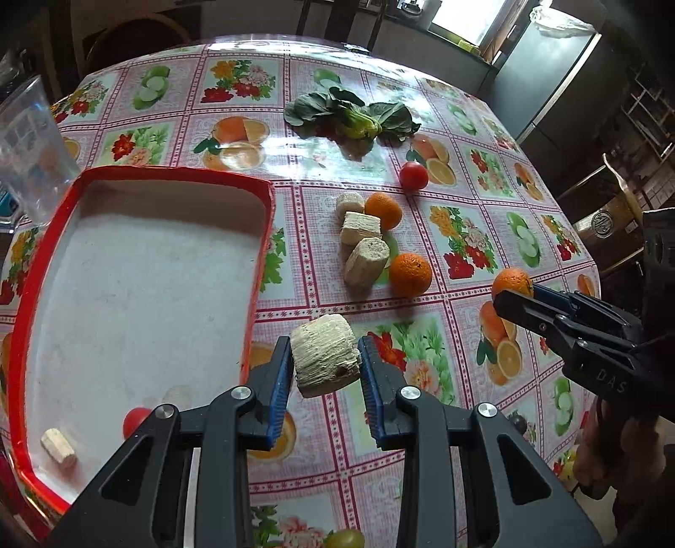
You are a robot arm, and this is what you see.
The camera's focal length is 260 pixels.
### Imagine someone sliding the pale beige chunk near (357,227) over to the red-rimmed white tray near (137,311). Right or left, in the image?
left

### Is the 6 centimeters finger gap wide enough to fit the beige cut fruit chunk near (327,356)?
Yes.

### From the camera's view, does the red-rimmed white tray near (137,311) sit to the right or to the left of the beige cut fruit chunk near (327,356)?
left

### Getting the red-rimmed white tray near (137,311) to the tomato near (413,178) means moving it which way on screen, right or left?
right

